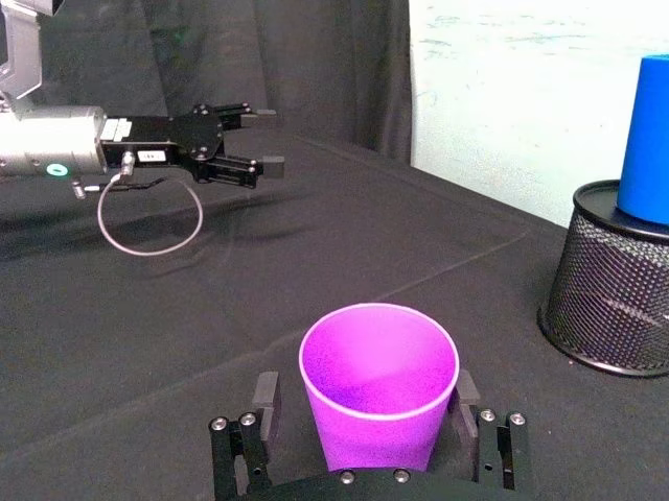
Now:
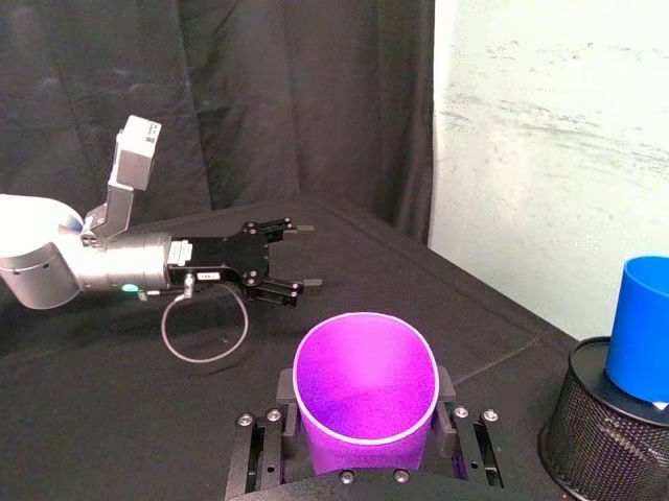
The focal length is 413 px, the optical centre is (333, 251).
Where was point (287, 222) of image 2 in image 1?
[246, 107]
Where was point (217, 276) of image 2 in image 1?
[163, 156]
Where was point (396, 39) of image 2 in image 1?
out of view
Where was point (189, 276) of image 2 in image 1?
[128, 154]
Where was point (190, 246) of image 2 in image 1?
[129, 124]
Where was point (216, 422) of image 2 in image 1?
[165, 317]
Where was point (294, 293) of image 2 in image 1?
[252, 169]
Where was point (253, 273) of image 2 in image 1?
[203, 149]
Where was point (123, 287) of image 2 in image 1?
[48, 168]
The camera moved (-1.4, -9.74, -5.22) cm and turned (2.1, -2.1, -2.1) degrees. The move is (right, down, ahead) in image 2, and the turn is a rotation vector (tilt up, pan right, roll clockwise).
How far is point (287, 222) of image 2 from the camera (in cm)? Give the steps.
In image 1: (246, 107)
Lens distortion: small
Corrected for the turn = (246, 107) rotated by (-2.1, 2.1, 2.1) degrees = (268, 122)
Parallax in y = 122 − 222 = -100 px
Pixels from centre = 122 − 251 = -129 px
Depth = (focal length × move down − pixels from centre × move ahead) ÷ parallax = (413 × (-9.74) − (-129) × (-5.22)) ÷ (-100) = (-4022.62 − 673.38) ÷ (-100) = -4696 ÷ (-100) = 47.0 cm
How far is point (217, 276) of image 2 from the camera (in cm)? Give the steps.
In image 1: (163, 156)
Lens distortion: small
Corrected for the turn = (163, 156) rotated by (-2.1, 2.1, 2.1) degrees = (185, 167)
Parallax in y = 167 − 276 = -109 px
Pixels from centre = 167 − 251 = -84 px
Depth = (focal length × move down − pixels from centre × move ahead) ÷ parallax = (413 × (-9.74) − (-84) × (-5.22)) ÷ (-109) = (-4022.62 − 438.48) ÷ (-109) = -4461.1 ÷ (-109) = 40.9 cm
